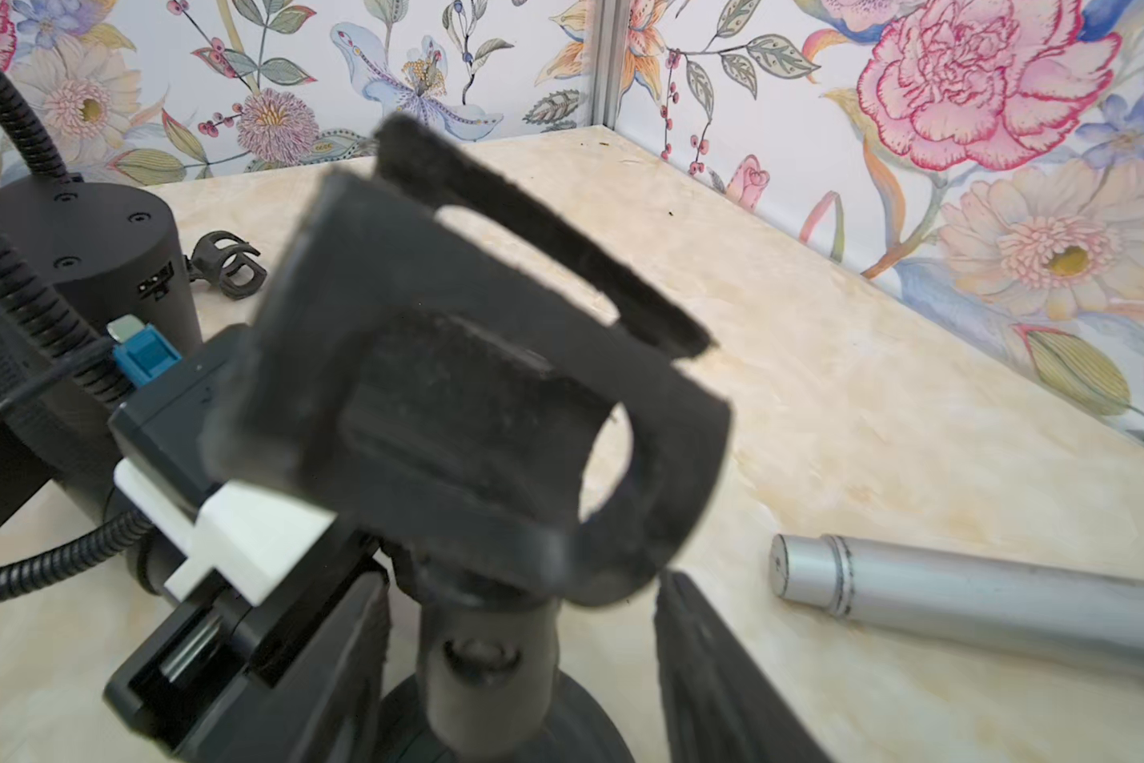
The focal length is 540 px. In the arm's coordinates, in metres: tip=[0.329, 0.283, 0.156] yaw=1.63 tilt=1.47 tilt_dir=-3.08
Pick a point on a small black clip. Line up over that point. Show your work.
Small black clip: at (225, 263)
Going straight down, the gripper lands at: (525, 611)
Offset right in the image ≈ -0.236 m
Offset up in the image ≈ 0.324 m
Image right, in the arm's axes = (cos(yaw), sin(yaw)) = (cos(1.63), sin(1.63)) = (-0.059, 0.998)
Image up, in the arm's axes = (-sin(yaw), cos(yaw)) = (-0.998, -0.059)
Move = offset right × image right + offset up × image up = -0.236 × (-0.059, 0.998) + 0.324 × (-0.998, -0.059) = (-0.309, -0.255) m
Goal = tip + move = (0.329, 0.283) + (-0.309, -0.255) = (0.020, 0.028) m
Distance to move = √((-0.309)² + (-0.255)²) = 0.401 m
Already lined up (within 0.02 m)? 0.401 ≥ 0.02, so no
